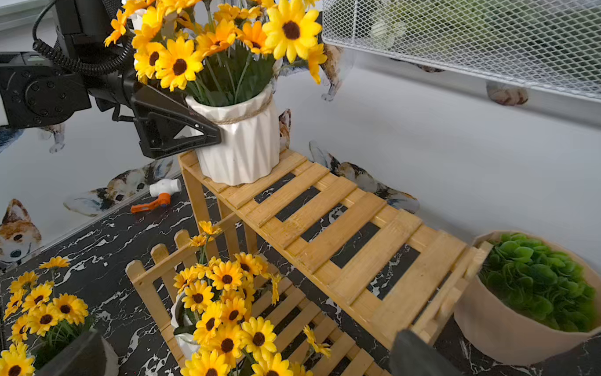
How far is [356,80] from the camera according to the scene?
2.011 ft

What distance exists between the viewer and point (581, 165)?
45.8 cm

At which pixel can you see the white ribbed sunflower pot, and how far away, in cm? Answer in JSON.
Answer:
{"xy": [239, 141], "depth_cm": 26.4}

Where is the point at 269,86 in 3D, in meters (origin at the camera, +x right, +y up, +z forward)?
(-0.031, 0.086, 0.265)

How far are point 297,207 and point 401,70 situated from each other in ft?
1.186

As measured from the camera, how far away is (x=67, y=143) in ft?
1.870

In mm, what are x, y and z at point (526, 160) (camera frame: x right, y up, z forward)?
(319, 38, 493)

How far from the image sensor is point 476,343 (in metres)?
0.468

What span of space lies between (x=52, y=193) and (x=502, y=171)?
0.879 m

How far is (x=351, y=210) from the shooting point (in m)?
0.270

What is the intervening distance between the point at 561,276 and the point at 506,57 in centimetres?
26.5

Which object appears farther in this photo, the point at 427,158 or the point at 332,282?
the point at 427,158

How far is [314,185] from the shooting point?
29.8 cm

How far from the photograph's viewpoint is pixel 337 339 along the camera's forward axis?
456 mm

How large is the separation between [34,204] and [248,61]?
663 millimetres

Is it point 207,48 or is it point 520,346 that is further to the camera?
point 520,346

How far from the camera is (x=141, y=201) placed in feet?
2.169

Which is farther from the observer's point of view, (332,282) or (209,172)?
(209,172)
